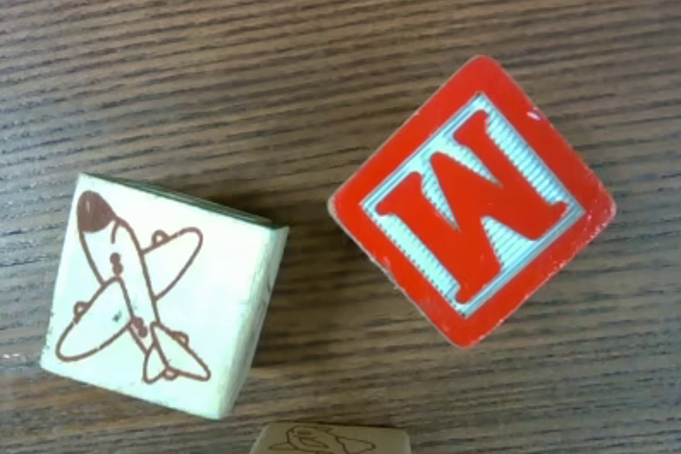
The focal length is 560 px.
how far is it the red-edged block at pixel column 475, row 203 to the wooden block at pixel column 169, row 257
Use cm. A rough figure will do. 4 centimeters
